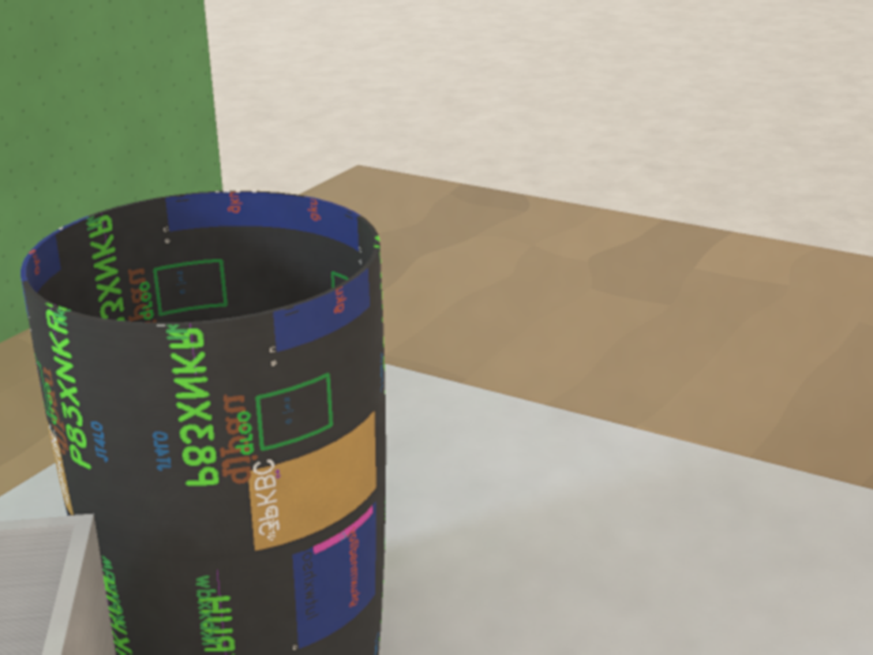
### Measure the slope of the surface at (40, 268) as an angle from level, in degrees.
90 deg.

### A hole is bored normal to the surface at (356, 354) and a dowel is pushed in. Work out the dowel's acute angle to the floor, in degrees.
1 deg.

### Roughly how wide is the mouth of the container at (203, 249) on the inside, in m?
0.124 m.

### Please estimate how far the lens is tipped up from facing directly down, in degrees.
65 deg.

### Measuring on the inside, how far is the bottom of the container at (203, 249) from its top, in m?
0.182 m.

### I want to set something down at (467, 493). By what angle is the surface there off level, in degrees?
0 deg.

